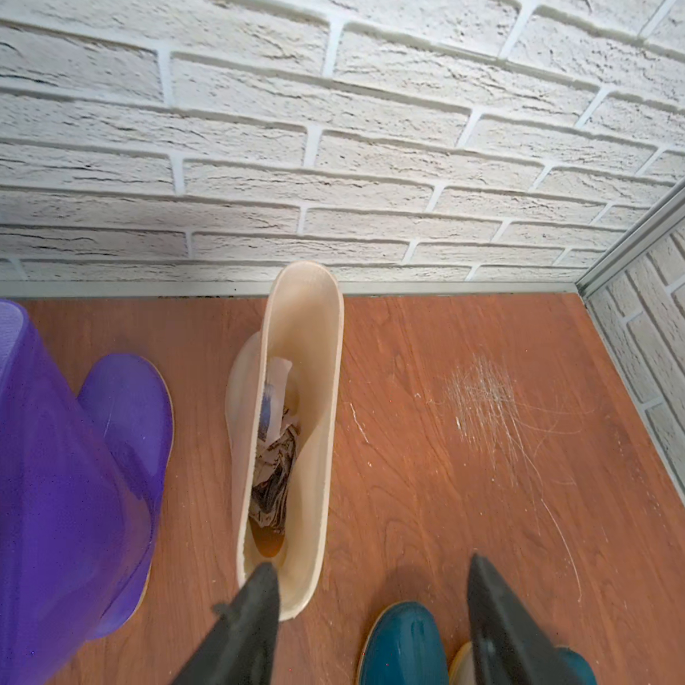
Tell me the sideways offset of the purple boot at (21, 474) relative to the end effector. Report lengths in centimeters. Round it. 15 centimeters left, approximately.
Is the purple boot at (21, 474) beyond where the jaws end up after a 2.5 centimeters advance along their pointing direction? Yes
